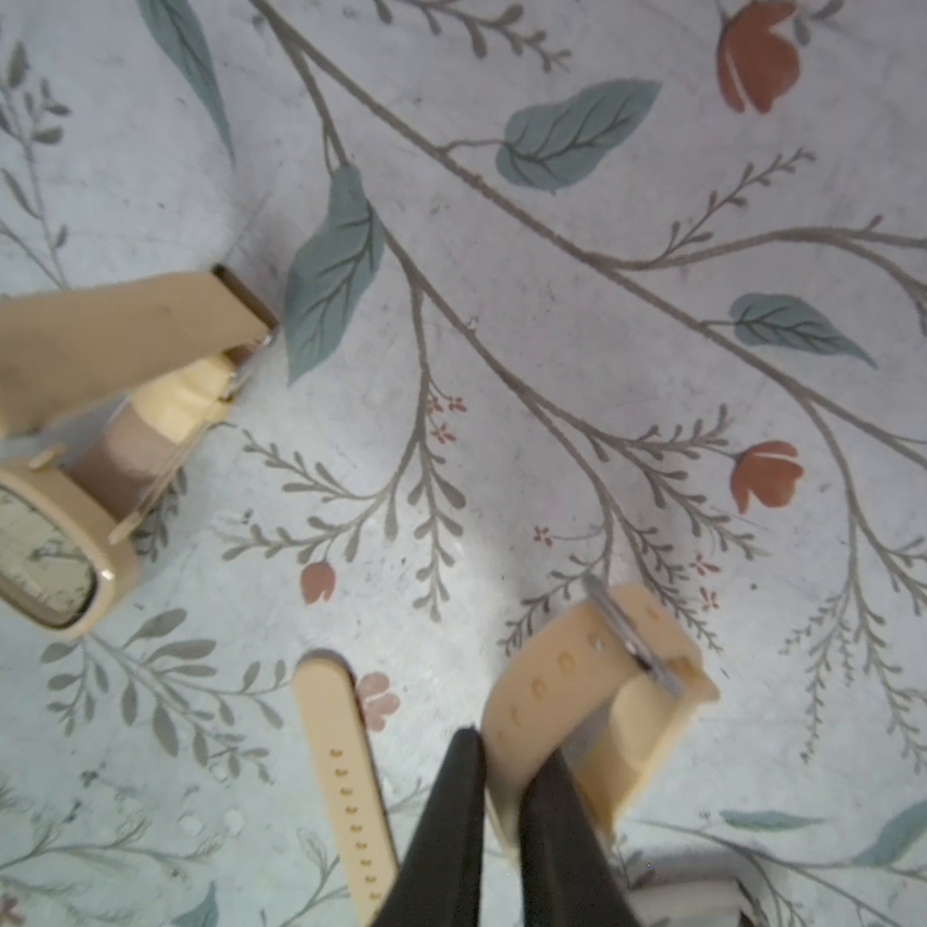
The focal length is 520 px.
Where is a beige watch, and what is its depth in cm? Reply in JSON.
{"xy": [321, 680], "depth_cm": 12.5}
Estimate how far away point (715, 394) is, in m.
0.109
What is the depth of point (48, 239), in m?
0.100
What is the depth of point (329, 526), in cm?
11.6
